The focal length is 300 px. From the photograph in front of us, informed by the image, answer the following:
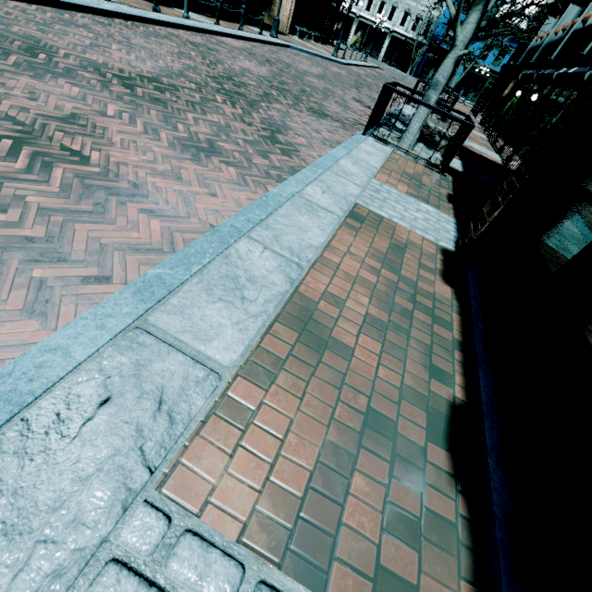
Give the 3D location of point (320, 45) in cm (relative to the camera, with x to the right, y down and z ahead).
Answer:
(202, -2063, 2441)

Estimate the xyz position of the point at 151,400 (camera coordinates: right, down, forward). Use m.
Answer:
(-0.71, 0.51, 1.46)

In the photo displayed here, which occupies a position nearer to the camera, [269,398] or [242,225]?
[269,398]

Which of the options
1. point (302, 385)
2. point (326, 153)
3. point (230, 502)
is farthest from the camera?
point (326, 153)

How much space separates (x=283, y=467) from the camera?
146cm

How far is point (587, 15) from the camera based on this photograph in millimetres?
14148

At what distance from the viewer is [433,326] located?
2.65 meters

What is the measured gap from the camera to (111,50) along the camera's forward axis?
227 inches

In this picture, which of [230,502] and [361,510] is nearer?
[230,502]

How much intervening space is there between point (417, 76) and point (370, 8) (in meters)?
10.4

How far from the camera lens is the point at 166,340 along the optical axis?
1.71m

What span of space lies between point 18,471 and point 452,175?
833 centimetres

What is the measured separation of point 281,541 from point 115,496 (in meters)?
0.71

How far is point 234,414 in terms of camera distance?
1.56 meters

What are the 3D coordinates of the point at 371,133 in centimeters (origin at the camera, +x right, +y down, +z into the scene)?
(183, -395, 720)

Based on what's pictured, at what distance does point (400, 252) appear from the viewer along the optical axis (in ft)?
11.3

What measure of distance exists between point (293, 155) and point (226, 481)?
4.75 m

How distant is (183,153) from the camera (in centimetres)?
372

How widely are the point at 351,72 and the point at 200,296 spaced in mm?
21726

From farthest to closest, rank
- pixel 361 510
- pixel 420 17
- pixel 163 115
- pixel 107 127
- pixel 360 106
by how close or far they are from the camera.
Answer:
1. pixel 420 17
2. pixel 360 106
3. pixel 163 115
4. pixel 107 127
5. pixel 361 510

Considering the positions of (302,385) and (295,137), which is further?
(295,137)

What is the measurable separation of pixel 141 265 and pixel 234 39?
14477mm

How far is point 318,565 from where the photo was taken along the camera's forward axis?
49.2 inches
